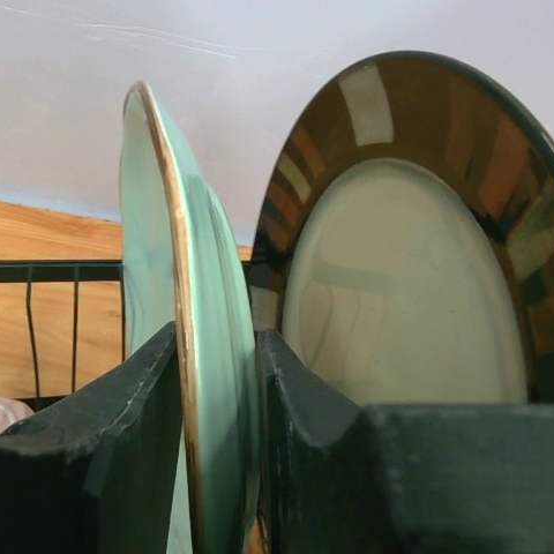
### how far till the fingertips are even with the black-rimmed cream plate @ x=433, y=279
0.015m

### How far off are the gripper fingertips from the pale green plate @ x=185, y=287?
0.044m

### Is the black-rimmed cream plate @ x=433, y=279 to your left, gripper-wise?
no

